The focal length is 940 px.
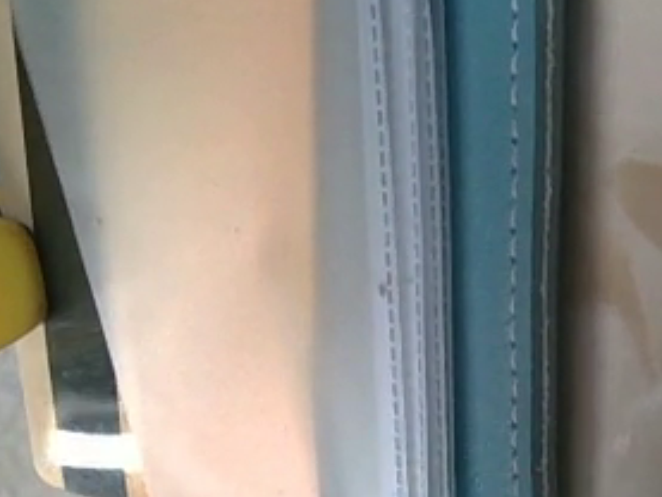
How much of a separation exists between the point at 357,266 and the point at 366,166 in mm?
11

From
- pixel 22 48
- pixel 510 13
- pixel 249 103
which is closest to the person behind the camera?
pixel 510 13

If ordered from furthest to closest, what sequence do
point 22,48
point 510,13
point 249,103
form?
point 22,48, point 249,103, point 510,13

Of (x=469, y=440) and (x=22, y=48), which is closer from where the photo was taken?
(x=469, y=440)

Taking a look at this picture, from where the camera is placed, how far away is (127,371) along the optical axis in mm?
138

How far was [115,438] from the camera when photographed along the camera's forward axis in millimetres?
144

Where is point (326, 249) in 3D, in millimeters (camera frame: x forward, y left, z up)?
(107, 0, 0)

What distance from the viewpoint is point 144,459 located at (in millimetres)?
140

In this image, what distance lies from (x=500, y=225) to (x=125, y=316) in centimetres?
6.2

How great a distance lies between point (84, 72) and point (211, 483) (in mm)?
56

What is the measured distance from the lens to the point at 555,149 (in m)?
0.09

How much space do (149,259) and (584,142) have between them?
6.2 cm

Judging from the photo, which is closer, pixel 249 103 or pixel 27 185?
pixel 249 103

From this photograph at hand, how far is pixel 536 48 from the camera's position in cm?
8.6

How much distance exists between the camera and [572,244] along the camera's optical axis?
3.73 inches

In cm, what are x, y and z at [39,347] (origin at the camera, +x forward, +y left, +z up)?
(14.9, 4.3, -1.5)

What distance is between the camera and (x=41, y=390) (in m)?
0.15

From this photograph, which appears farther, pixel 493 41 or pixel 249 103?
pixel 249 103

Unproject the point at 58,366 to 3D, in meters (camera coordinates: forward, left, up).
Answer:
(0.148, 0.040, -0.018)

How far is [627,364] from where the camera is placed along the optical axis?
0.09m

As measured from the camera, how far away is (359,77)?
99 millimetres
